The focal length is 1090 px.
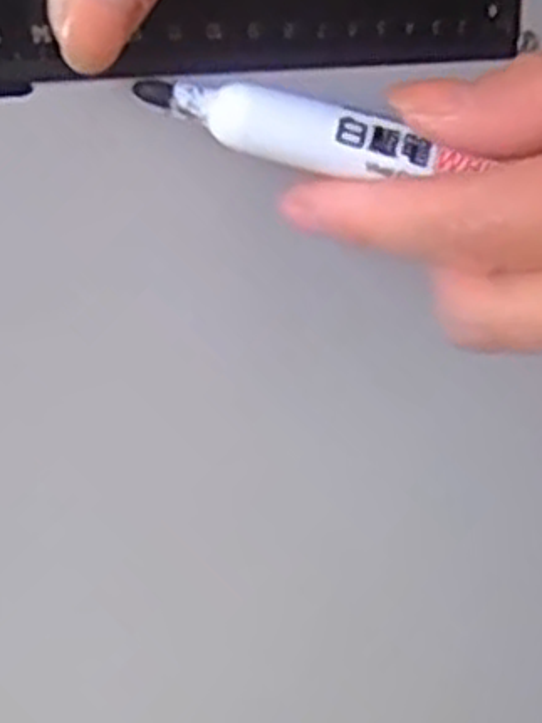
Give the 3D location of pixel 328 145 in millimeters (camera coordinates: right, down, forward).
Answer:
(11, -41, 204)

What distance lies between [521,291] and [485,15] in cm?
11.1

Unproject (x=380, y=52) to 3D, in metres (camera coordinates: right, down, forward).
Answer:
(0.025, -0.072, 0.251)

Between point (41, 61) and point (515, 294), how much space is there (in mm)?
95

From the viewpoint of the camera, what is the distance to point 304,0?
23.3cm

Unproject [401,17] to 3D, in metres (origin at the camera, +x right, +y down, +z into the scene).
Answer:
(0.031, -0.081, 0.255)

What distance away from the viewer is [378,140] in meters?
0.204

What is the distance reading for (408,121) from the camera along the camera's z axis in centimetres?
20.4

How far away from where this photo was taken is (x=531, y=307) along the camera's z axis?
19.6 centimetres

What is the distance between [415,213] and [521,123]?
0.026 m

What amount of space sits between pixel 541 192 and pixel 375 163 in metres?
0.035

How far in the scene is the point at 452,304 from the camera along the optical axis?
0.670ft

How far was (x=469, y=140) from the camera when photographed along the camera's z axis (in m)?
0.201

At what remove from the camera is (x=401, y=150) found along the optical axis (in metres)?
0.204

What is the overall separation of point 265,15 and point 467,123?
0.176ft

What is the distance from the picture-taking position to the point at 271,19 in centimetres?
22.7

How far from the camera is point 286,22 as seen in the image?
0.231 m
